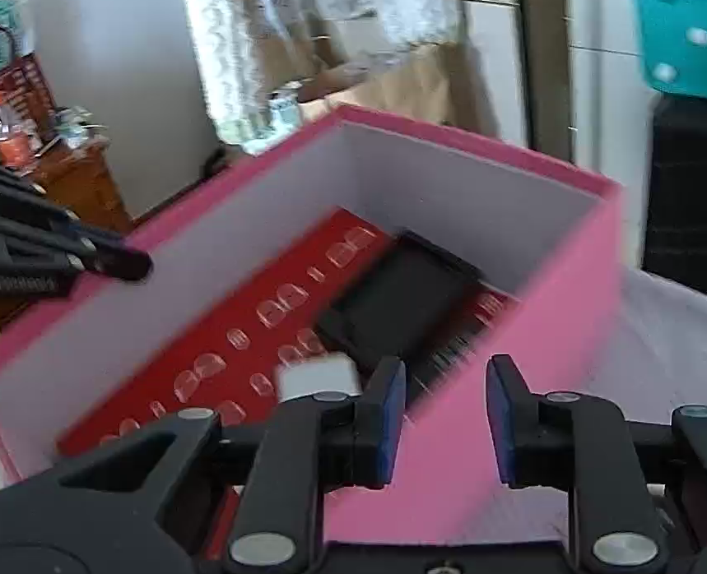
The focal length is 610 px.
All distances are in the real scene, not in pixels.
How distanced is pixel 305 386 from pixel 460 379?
13.1cm

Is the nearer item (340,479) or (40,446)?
(340,479)

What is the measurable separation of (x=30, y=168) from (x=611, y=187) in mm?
1141

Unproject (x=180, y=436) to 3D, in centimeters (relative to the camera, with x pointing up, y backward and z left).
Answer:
(-2.2, -8.6, 2.6)

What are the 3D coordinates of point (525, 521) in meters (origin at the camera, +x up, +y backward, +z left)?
(-0.114, -0.270, -0.079)

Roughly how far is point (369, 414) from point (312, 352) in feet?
0.861

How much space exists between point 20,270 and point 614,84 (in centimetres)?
107.0

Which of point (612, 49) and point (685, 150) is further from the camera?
point (612, 49)

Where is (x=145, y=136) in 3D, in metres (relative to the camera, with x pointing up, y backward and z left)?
(0.395, -1.574, 0.577)

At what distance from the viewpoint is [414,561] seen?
0.058 metres

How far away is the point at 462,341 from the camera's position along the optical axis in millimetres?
333

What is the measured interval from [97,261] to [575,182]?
246 mm

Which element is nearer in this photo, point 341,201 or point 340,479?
point 340,479

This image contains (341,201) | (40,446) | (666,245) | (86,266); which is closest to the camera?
(86,266)

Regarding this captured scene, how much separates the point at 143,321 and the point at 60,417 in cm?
7.8

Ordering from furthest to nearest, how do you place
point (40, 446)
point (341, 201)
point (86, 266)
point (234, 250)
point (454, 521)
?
1. point (341, 201)
2. point (234, 250)
3. point (40, 446)
4. point (86, 266)
5. point (454, 521)

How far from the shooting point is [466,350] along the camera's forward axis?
1.079ft

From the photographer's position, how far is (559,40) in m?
1.043

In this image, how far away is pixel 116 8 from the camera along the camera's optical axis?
1.363m

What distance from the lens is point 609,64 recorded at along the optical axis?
100.3 centimetres

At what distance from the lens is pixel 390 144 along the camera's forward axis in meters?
0.375

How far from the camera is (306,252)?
40.7cm

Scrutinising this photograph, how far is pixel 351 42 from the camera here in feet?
5.052
